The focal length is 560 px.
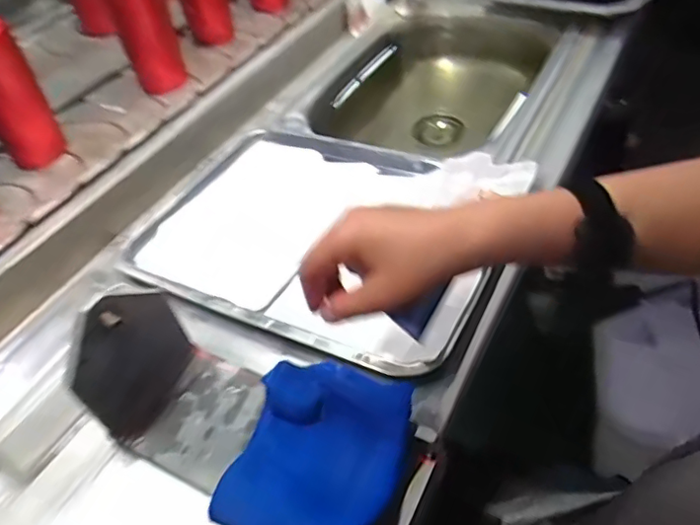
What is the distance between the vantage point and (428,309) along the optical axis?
0.377 meters

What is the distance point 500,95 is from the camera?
0.916 metres

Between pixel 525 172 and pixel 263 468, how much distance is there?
1.302 feet

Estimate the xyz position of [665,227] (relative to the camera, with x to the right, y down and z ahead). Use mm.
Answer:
(205, -23, 361)

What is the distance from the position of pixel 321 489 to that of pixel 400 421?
0.235 ft

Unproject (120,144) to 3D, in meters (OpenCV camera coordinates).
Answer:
(-0.302, -0.156, 0.728)

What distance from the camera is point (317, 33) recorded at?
917 millimetres

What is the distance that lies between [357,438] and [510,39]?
765mm

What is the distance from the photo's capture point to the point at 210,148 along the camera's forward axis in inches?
33.06

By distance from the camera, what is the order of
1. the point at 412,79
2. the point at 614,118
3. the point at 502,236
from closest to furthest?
the point at 502,236 < the point at 412,79 < the point at 614,118

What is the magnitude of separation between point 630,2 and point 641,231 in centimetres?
59.2

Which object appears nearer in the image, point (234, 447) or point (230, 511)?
point (230, 511)

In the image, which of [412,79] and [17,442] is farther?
[412,79]

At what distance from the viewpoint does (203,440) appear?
1.453 feet

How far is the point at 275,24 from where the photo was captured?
93.3 centimetres

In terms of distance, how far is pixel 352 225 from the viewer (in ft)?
1.208

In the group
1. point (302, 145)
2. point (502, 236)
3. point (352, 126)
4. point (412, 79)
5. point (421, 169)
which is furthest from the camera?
point (352, 126)

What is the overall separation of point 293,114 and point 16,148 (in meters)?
0.358

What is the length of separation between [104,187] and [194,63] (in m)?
0.356

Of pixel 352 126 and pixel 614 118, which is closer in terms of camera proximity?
pixel 352 126

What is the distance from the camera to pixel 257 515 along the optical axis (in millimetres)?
362

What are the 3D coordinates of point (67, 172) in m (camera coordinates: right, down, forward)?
(-0.368, -0.118, 0.722)

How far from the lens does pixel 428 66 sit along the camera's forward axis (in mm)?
913
